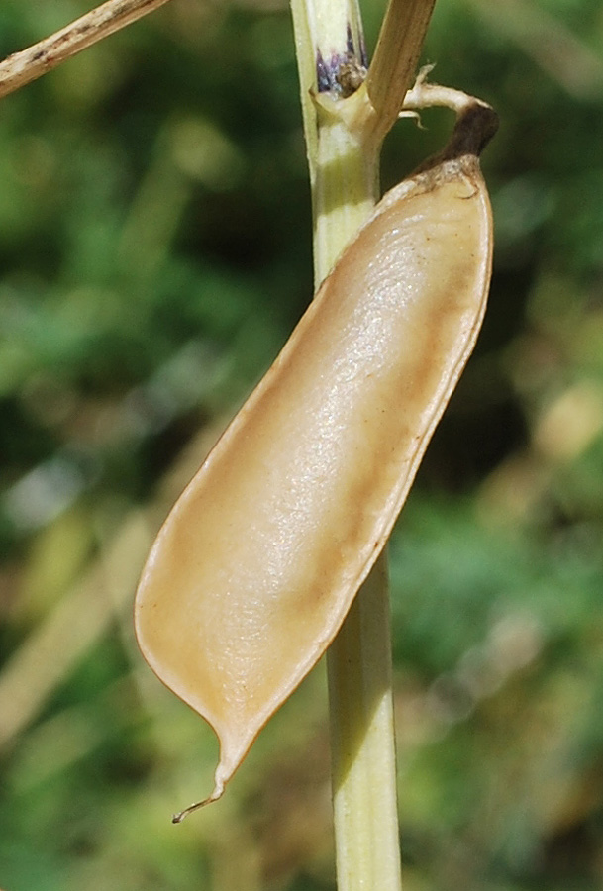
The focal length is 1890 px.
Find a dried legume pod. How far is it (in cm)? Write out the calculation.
Position in the image: (319, 453)
Opposite edges: (180, 815), (492, 112)
Size in pixels = sqrt((492 - 180)^2 + (815 - 112)^2) = 769 px
Real size: about 3.5 cm
Distance from the camera = focal length * real size / size in pixels = 1890 * 3.5 / 769 = 8.6 cm
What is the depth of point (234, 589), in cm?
8.6
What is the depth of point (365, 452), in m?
0.086
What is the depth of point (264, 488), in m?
0.086
